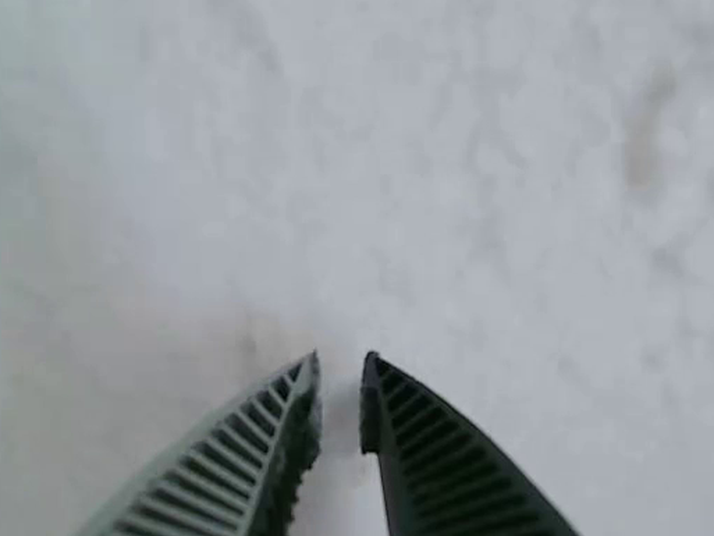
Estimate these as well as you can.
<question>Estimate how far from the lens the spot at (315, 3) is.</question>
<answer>It's roughly 0.148 m from the lens.</answer>
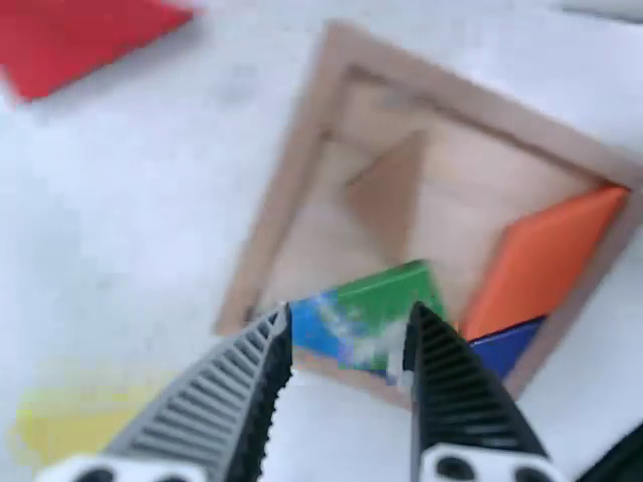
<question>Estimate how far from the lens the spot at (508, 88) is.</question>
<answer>It's roughly 0.145 m from the lens.</answer>
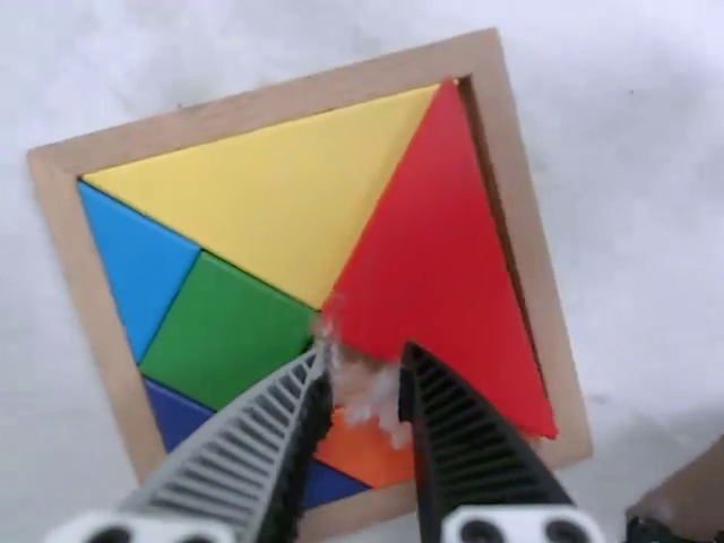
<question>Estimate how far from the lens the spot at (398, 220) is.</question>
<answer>It's roughly 0.137 m from the lens.</answer>
